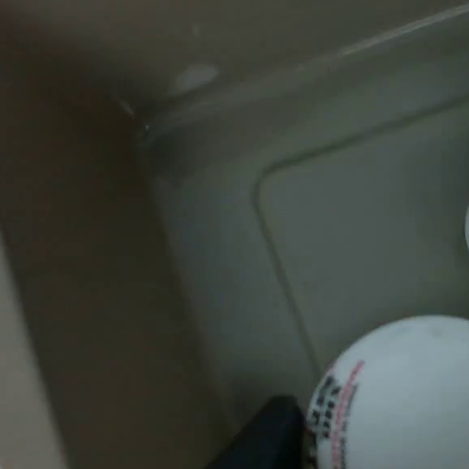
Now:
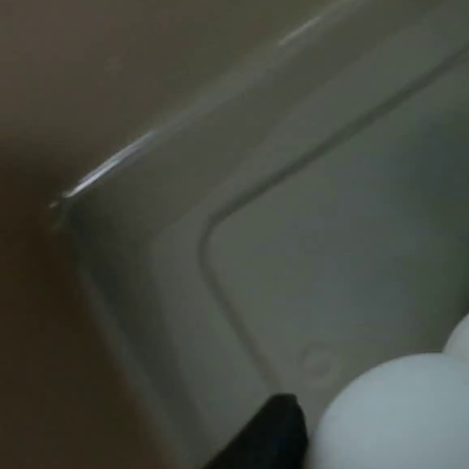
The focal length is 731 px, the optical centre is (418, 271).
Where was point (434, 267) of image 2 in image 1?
[421, 243]
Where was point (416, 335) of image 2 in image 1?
[402, 293]
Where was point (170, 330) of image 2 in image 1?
[212, 246]
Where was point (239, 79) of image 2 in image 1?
[303, 74]
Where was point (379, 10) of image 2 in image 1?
[417, 50]
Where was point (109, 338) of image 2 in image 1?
[166, 242]
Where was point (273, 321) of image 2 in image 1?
[293, 257]
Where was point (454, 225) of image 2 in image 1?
[441, 217]
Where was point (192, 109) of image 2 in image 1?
[263, 87]
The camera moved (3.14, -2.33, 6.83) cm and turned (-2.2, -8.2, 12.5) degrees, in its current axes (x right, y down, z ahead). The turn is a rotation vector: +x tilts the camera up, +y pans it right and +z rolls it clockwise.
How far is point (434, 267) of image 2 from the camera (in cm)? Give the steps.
Match in image 1: (421, 243)
Lens distortion: small
With the camera's turn undone = (421, 243) rotated by (2.2, 8.2, -12.5) degrees = (516, 203)
Shift in x = 516 - 434 = 82 px
Pixels from centre = 516 - 418 = 98 px
Depth = (focal length * move right - pixels from centre * move ahead) / shift = (731 * 3.14 - 98 * 6.83) / 82 = (2295.34 - 669.34) / 82 = 1626 / 82 = 19.8 cm
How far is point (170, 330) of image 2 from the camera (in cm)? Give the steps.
Match in image 1: (212, 246)
Lens distortion: small
With the camera's turn undone = (212, 246) rotated by (2.2, 8.2, -12.5) degrees = (317, 252)
Shift in x = 317 - 170 = 147 px
Pixels from centre = 317 - 418 = -101 px
Depth = (focal length * move right - pixels from centre * move ahead) / shift = (731 * 3.14 - (-101) * 6.83) / 147 = (2295.34 - (-689.83)) / 147 = 2985.17 / 147 = 20.3 cm
